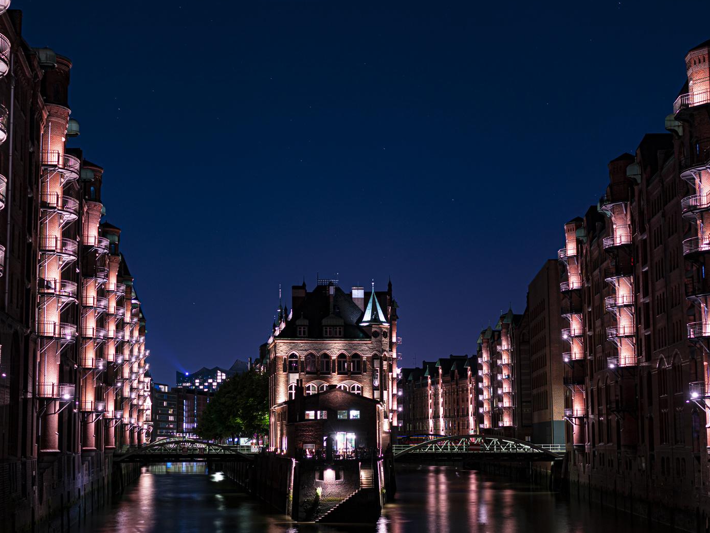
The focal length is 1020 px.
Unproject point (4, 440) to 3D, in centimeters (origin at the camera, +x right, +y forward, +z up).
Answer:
(-1646, 4719, -818)

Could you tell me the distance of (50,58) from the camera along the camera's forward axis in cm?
5809

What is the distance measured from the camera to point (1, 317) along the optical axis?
46.4 meters

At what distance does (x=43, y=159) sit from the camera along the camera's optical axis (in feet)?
199

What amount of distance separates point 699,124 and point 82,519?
49710 millimetres

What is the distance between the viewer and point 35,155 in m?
57.4

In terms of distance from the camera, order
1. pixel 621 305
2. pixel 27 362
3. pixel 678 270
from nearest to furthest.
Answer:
pixel 27 362
pixel 678 270
pixel 621 305

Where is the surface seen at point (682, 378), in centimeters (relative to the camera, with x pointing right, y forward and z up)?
(2095, 6593, -720)

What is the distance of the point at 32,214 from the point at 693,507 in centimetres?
4271

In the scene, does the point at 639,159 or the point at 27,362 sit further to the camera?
the point at 639,159

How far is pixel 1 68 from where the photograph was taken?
3781 centimetres

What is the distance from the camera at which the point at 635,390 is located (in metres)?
78.8

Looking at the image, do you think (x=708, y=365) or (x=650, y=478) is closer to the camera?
(x=708, y=365)

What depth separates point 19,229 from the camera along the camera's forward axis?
171 ft

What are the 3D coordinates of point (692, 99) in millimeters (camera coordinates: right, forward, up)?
(19279, 59002, 9574)

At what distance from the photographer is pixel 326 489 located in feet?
246

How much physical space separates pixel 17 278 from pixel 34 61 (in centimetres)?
1187

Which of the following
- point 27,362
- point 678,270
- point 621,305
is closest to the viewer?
point 27,362

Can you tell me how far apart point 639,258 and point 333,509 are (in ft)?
97.3

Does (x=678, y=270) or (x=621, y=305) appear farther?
(x=621, y=305)

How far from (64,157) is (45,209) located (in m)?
4.03

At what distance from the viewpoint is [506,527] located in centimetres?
7250

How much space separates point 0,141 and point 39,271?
23919mm
